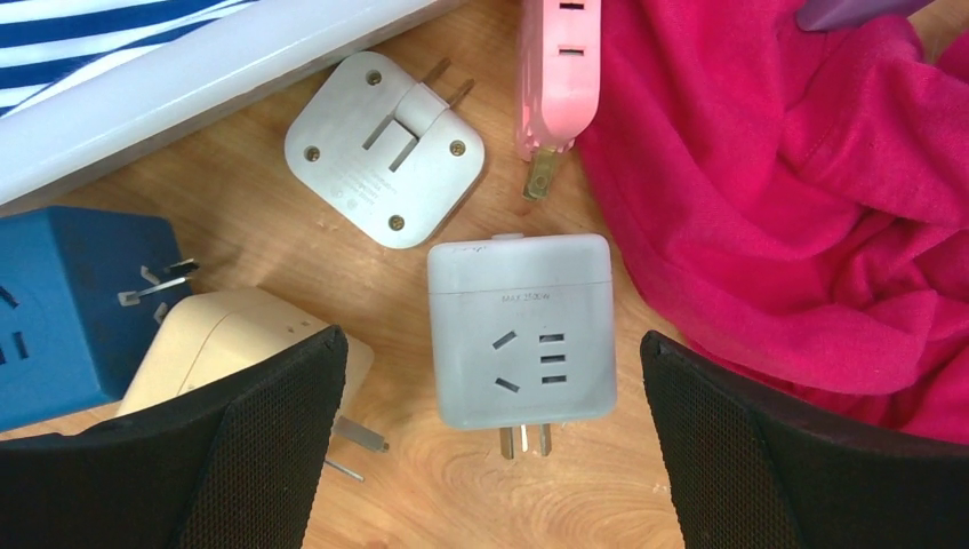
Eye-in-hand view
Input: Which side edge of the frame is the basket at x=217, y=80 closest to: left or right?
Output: Left
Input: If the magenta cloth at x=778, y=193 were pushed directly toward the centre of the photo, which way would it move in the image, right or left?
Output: Left
